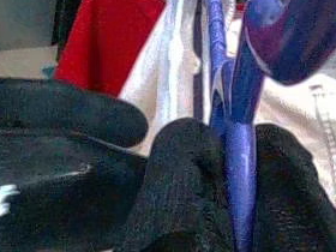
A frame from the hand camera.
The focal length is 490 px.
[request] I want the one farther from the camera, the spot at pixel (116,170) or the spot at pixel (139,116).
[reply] the spot at pixel (139,116)
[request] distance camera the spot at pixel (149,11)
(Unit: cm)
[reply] about 46.6 cm
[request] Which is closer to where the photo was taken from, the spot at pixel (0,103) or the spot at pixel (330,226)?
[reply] the spot at pixel (330,226)
